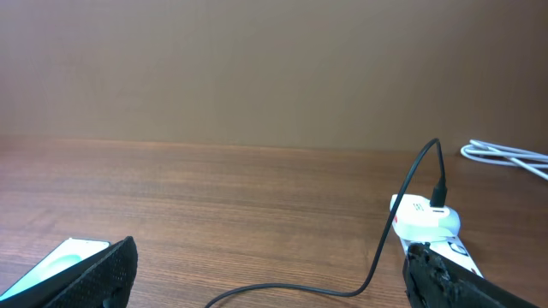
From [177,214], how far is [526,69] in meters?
0.675

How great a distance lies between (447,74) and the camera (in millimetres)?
536

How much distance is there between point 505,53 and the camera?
508 mm

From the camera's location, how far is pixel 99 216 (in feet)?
1.379

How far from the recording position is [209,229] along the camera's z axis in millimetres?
390

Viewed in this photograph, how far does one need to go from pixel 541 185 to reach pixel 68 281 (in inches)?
26.50

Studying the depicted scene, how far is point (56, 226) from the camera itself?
0.401m

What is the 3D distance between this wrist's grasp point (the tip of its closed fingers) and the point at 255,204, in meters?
0.354

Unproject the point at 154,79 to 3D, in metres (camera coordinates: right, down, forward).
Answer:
(-0.262, -0.164, 0.621)

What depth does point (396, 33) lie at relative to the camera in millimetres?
518

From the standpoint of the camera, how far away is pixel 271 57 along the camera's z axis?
56.7 cm

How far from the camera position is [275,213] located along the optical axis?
42.3 cm

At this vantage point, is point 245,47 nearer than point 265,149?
Yes

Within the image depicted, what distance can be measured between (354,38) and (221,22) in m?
0.262

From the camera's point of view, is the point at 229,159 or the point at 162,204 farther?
the point at 229,159

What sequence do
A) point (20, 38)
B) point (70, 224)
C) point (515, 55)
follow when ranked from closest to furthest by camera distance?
1. point (70, 224)
2. point (515, 55)
3. point (20, 38)

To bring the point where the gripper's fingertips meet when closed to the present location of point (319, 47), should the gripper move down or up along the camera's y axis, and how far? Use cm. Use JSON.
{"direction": "up", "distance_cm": 24.3}

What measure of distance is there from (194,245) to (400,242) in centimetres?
26.9

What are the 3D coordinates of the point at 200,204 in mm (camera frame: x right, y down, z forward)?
(-113, 83, 444)

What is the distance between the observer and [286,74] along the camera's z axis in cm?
57.7

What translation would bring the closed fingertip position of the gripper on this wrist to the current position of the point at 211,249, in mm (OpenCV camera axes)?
(-76, 89, 260)

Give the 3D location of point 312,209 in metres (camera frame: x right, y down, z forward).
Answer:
(0.065, 0.087, 0.431)

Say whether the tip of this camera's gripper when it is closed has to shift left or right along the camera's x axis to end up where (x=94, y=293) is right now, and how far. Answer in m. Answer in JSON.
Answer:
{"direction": "left", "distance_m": 0.047}

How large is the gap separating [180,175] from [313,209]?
0.266 m

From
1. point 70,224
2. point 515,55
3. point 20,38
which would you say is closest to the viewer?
point 70,224

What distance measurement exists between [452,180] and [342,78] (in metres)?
0.283
